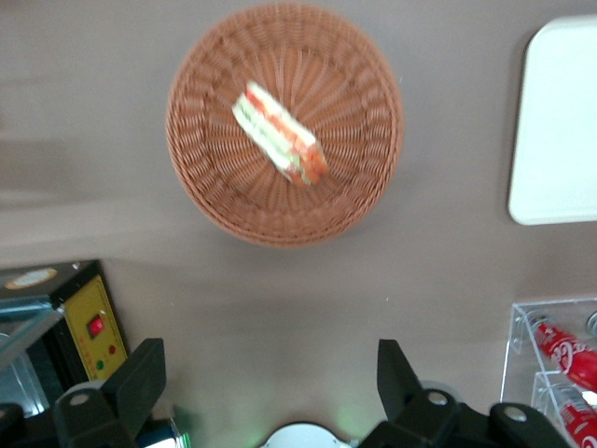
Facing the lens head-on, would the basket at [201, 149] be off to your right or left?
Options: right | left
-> right
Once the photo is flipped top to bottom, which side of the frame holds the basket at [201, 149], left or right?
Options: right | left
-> left
